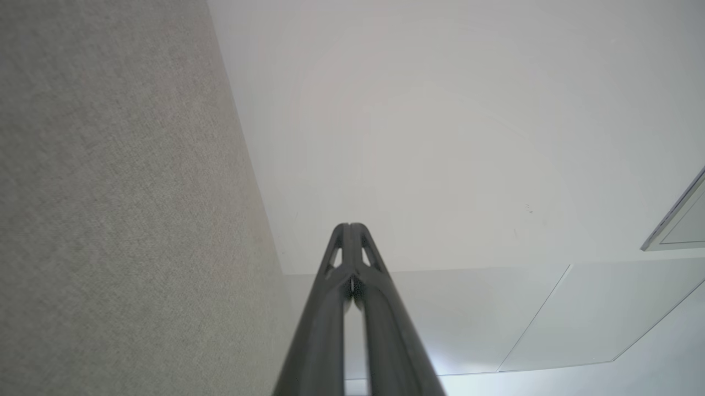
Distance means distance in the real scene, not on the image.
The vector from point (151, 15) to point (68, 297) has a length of 208 millimetres.
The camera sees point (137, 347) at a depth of 181 millimetres.
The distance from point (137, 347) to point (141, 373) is 21 millimetres.
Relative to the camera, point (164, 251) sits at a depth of 210 millimetres.
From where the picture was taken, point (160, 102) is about 215 millimetres away.
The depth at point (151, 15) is 208 millimetres.
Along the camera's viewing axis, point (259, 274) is 428 millimetres out.
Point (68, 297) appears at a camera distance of 137 millimetres.
